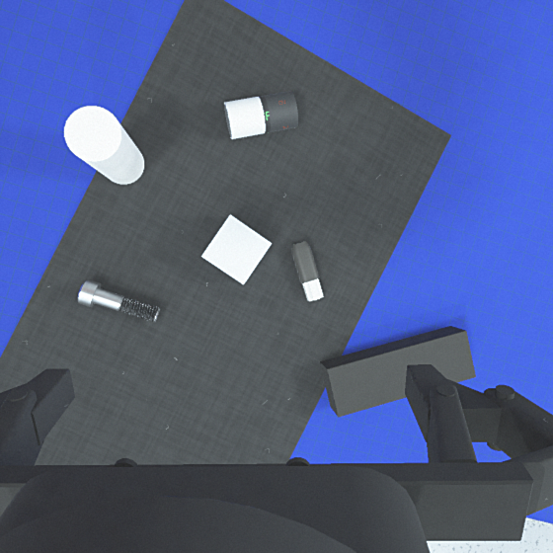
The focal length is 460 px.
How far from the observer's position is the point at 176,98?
345 millimetres

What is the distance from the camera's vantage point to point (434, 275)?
380mm

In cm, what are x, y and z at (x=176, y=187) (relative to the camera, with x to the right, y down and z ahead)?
(-7.5, -6.7, 34.8)

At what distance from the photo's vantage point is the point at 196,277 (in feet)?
1.158

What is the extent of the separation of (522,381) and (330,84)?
11.64 inches

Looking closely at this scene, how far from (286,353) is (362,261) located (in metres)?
0.095

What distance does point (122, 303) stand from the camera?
13.10 inches

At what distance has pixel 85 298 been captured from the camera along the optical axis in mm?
325

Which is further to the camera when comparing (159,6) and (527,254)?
(527,254)

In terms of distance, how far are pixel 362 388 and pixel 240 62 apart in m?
0.263

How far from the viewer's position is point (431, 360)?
13.99 inches

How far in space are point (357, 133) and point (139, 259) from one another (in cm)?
19.5

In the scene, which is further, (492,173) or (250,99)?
(492,173)

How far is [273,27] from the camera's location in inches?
13.91

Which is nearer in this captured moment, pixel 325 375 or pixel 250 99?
pixel 250 99

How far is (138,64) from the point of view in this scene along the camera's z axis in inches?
13.44

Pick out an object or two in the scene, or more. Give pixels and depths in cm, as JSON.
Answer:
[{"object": "plug", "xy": [307, 271], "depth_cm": 35.1}, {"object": "block", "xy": [236, 249], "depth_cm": 32.1}, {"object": "bolt", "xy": [114, 301], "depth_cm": 33.1}, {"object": "battery", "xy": [262, 115], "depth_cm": 32.8}, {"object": "cylinder", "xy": [104, 144], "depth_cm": 25.7}]

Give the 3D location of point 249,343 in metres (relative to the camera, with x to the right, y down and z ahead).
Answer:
(-0.021, 0.052, 0.361)
